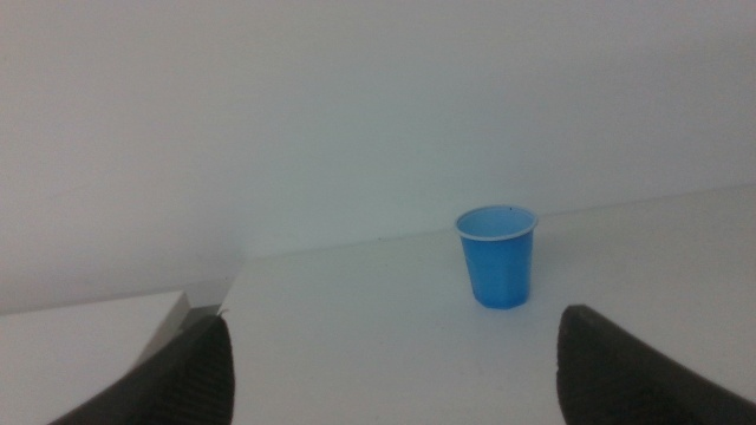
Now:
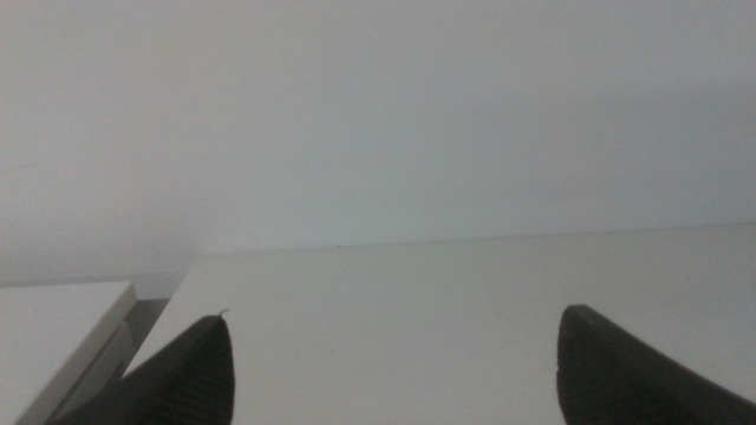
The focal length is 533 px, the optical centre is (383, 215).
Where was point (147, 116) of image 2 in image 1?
[183, 128]
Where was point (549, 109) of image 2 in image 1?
[586, 80]
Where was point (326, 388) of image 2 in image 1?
[379, 383]
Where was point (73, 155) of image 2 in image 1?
[118, 173]
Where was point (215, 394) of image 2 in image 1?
on the gripper
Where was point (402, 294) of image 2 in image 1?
[448, 283]
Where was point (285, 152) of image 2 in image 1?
[319, 151]
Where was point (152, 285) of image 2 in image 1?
[204, 292]
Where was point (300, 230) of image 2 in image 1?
[341, 228]
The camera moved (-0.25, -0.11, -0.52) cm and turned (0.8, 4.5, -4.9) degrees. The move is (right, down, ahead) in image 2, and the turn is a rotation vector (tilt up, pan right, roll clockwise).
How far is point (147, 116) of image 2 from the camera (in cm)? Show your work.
Match in image 1: (183, 128)
Lens distortion: small
With the camera's turn undone = (183, 128) rotated by (-0.8, -4.5, 4.9) degrees = (143, 114)
Parallax in x = 143 - 147 = -4 px, too small to triangulate
Depth ≈ 59.6 cm
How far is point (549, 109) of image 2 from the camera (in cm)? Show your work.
Match in image 1: (586, 80)
Lens distortion: small
With the camera's turn undone = (586, 80) rotated by (-0.8, -4.5, 4.9) degrees = (549, 107)
Parallax in y = 107 - 109 = -2 px, too small to triangulate
Depth ≈ 60.9 cm
